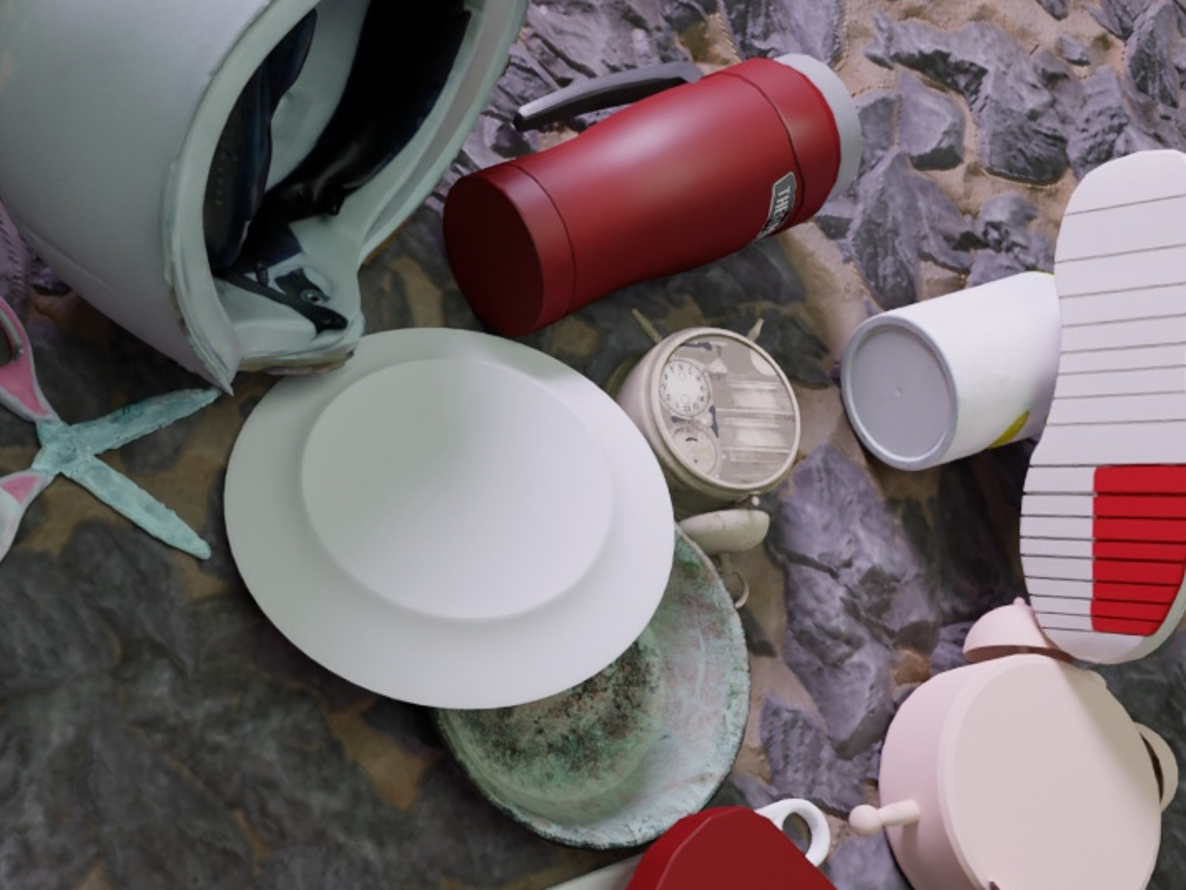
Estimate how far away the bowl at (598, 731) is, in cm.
65.9
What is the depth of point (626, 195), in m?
0.683
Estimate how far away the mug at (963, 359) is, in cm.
77.2
